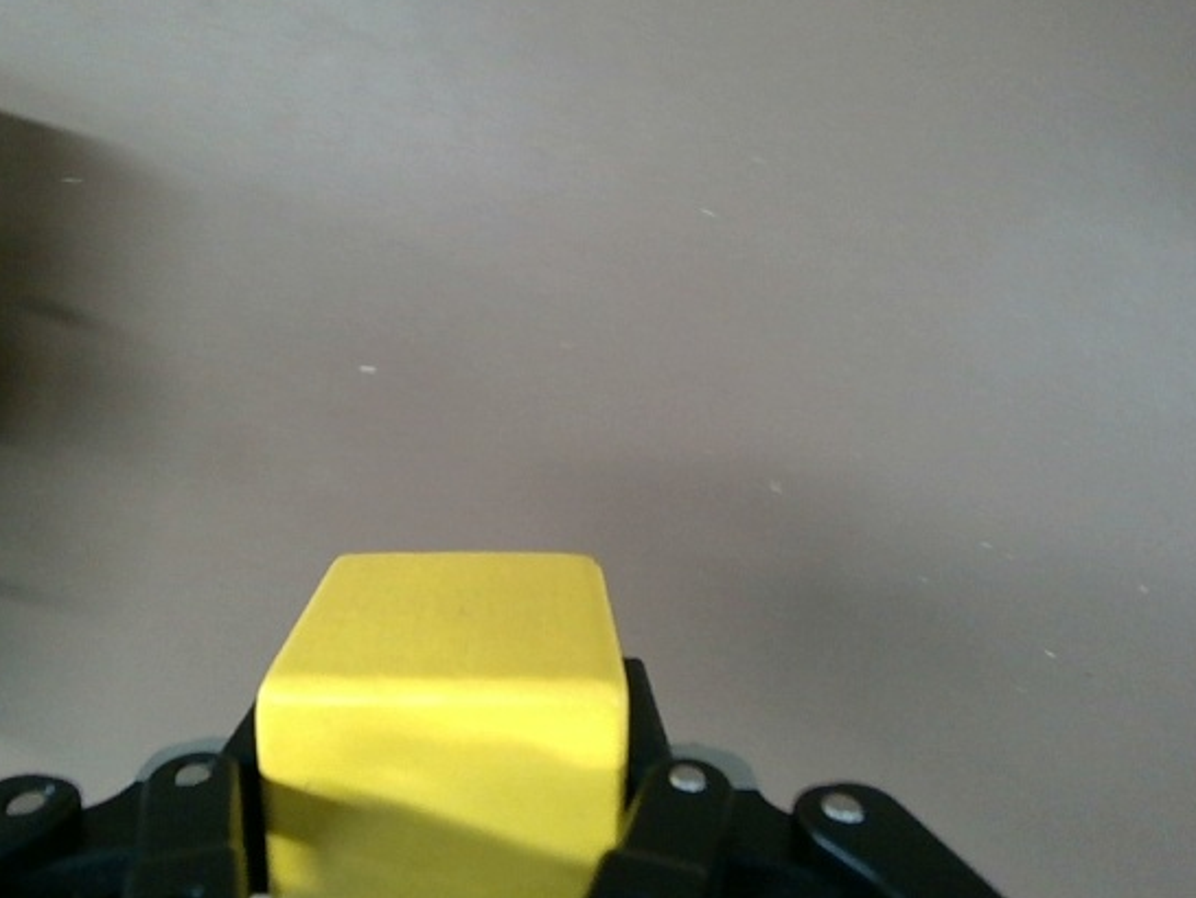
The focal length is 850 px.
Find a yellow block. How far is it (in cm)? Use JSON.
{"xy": [443, 697], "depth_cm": 11.1}
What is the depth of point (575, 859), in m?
0.11
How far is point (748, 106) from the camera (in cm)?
40.6
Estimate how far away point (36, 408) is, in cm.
47.0
